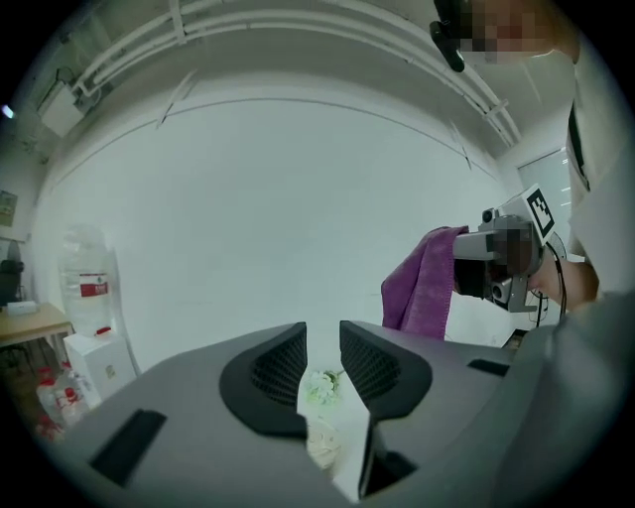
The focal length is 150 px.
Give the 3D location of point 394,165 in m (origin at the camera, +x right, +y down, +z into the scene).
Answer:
(0.418, -0.479, 0.716)

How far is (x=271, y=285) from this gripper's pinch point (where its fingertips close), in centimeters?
49.3

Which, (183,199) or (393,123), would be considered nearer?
(183,199)

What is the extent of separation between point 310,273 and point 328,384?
0.40m

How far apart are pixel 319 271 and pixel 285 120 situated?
0.79 meters

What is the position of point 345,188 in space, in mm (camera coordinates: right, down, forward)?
(121, -287, 644)

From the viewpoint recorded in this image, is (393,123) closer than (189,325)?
No

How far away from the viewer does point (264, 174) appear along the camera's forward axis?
589mm

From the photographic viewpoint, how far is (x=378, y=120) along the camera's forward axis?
750 millimetres

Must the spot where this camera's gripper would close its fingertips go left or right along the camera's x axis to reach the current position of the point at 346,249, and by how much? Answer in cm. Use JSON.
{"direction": "right", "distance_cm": 10.7}

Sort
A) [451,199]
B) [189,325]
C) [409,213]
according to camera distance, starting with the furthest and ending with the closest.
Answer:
1. [451,199]
2. [409,213]
3. [189,325]

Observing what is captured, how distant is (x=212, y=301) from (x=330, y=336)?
1.647 feet

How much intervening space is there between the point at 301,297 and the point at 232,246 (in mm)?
337

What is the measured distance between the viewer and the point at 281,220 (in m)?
0.58

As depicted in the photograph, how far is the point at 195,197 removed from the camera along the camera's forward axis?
0.53 metres

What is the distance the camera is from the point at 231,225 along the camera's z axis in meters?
0.55

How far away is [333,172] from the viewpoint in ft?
2.11

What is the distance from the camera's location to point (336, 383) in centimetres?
44.3

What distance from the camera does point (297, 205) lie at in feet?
1.97

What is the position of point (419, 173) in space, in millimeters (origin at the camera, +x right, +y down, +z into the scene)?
(606, -475, 750)

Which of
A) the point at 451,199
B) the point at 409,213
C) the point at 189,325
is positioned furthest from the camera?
the point at 451,199

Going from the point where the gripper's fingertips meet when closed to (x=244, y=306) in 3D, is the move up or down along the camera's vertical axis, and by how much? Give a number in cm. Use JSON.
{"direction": "down", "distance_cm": 16.2}

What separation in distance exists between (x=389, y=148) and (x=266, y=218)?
794mm

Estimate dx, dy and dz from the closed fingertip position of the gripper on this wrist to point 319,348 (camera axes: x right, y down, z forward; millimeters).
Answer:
(-4, 353, 448)

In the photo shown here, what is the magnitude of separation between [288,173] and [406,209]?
0.60m

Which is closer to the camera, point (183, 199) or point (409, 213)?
point (183, 199)

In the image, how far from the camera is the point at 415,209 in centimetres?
70.2
